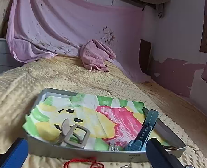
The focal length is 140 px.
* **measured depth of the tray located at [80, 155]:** 0.19 m
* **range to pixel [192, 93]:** 1.15 m
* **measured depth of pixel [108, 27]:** 1.70 m
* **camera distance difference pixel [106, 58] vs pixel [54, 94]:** 0.95 m
